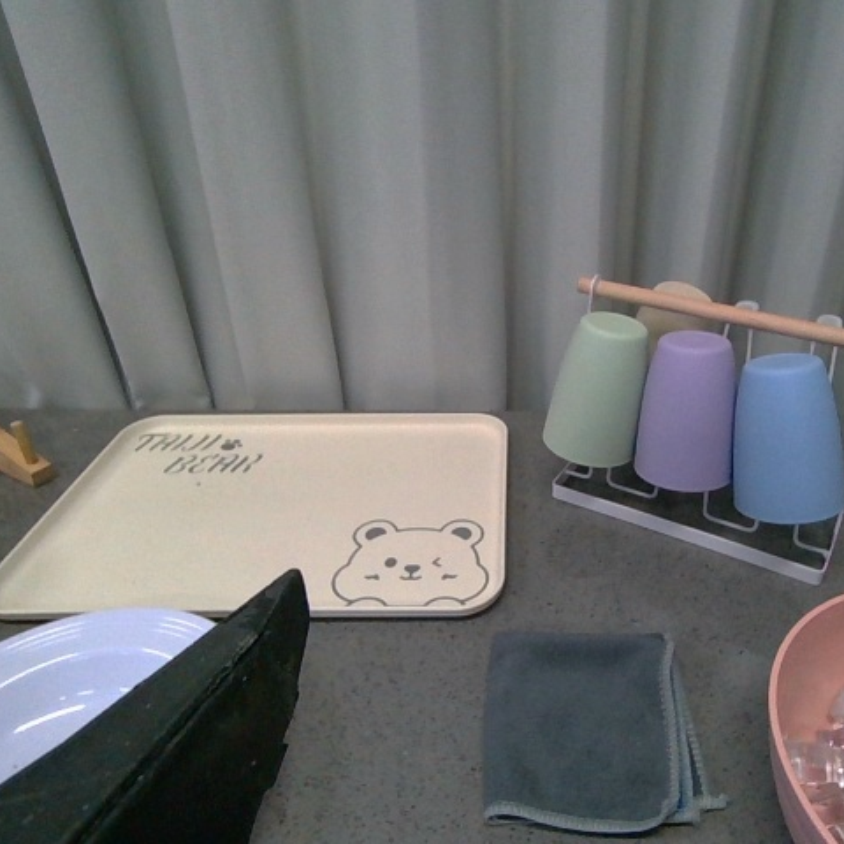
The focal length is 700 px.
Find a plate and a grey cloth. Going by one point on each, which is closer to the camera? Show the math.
Plate: pixel (194, 510), depth ~ 60.1 cm
Grey cloth: pixel (591, 748), depth ~ 39.2 cm
Comparison: 39.2 < 60.1
Answer: grey cloth
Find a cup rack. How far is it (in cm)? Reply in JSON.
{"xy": [705, 519], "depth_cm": 57.0}
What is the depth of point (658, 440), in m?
0.525
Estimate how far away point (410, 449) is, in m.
0.676
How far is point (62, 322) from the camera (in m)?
0.695
